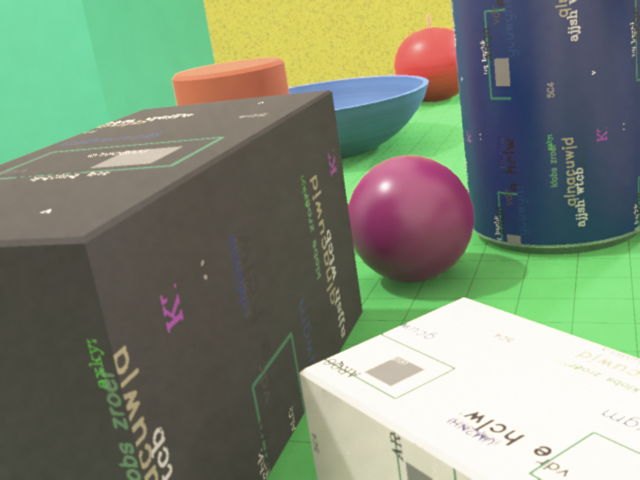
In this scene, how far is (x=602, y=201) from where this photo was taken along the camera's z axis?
25.9 centimetres

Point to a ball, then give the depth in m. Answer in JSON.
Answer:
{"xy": [410, 218], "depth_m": 0.241}

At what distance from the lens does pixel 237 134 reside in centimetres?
17.4

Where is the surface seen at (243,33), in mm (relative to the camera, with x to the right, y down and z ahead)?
(-364, -984, 3685)

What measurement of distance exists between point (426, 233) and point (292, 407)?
0.081 meters

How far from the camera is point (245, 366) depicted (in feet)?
0.528

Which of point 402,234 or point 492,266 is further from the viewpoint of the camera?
point 492,266

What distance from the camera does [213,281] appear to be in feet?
0.487

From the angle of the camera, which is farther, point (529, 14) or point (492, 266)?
point (492, 266)

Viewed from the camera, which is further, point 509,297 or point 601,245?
point 601,245

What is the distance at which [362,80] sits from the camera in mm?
531

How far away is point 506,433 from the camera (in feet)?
0.361

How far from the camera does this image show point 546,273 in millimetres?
256

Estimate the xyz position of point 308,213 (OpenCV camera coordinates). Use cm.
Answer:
(-0.3, -0.7, 20.1)

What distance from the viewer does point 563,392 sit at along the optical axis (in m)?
0.118

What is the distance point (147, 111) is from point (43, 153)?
0.053m

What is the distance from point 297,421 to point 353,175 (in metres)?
0.247

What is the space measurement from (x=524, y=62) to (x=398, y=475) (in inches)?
6.61
